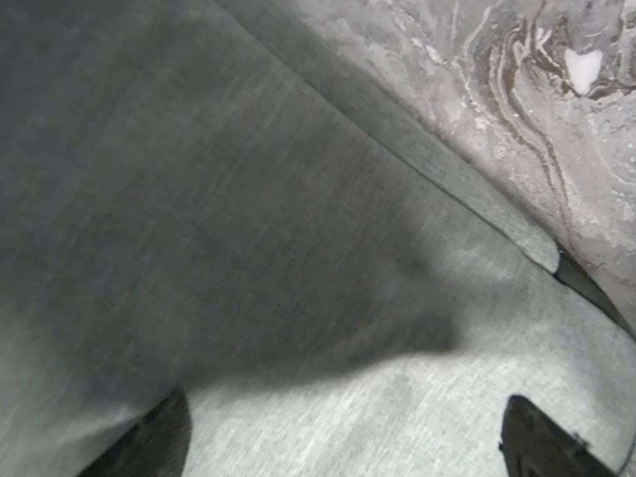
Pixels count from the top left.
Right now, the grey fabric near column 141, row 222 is 7.7 cm from the gripper tips.
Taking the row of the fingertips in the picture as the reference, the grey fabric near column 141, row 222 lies above it.
